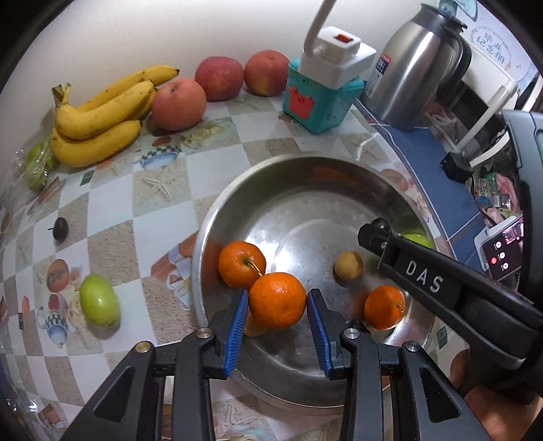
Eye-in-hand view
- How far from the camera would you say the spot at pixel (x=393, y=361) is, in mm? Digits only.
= 62
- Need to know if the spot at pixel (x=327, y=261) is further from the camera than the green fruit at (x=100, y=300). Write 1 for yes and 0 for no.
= 1
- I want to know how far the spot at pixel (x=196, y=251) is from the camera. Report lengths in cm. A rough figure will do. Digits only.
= 14
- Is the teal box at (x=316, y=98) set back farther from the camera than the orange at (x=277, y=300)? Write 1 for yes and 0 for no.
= 1
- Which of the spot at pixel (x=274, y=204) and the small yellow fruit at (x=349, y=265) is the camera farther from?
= spot at pixel (x=274, y=204)
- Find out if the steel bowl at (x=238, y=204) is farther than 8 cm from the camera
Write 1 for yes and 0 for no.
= 1
